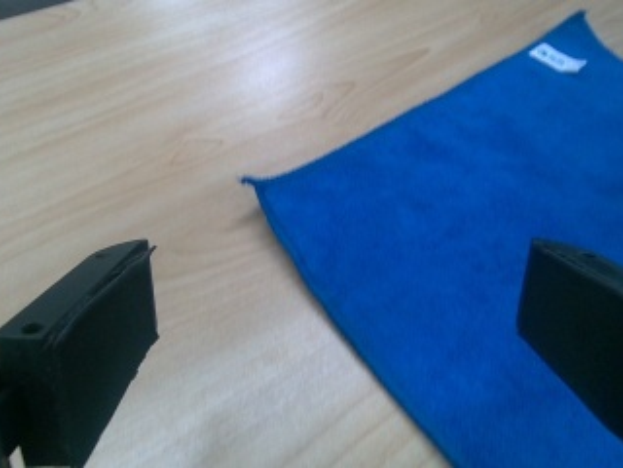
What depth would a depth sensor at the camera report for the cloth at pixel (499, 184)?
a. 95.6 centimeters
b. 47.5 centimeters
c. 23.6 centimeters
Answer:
c
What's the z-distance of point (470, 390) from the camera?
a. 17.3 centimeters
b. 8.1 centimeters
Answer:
a
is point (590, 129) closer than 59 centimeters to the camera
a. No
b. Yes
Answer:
b
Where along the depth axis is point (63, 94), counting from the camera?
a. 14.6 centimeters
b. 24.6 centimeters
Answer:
b
